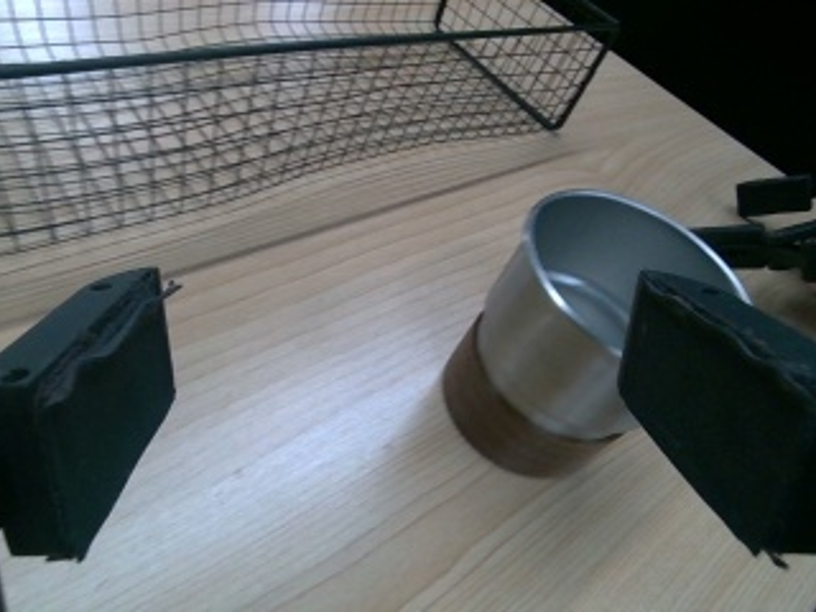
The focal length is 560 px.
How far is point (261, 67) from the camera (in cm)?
35.1
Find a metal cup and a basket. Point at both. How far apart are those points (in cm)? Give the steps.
Metal cup: at (539, 348), depth: about 17.0 cm
Basket: at (90, 118), depth: about 28.3 cm
Offset across the image: about 22.3 cm
Depth offset = 28.3 - 17.0 = 11.3 cm
Distance = sqrt(offset across the image^2 + depth offset^2) = sqrt(22.3^2 + 11.3^2) = 25.0 cm
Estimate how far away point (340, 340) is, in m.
0.235
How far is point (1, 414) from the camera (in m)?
0.064
